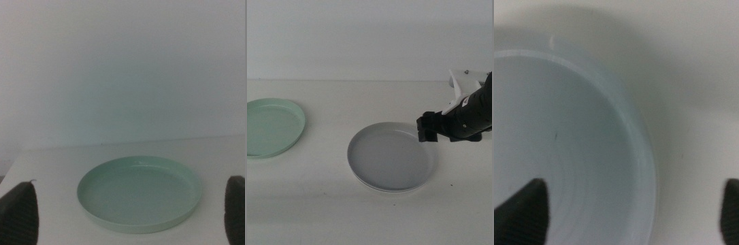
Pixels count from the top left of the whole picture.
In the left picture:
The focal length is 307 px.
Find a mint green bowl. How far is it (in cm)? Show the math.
Pixel: (141, 194)
Opposite edges: (77, 194), (200, 194)
Size in pixels = 200 - 77 = 123 px
True size ≈ 18.1 cm
Depth = focal length * true size / size in pixels = 307 * 18.1 / 123 = 45.2 cm
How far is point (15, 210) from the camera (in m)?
0.10
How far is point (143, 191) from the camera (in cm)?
47.5
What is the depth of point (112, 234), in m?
0.39
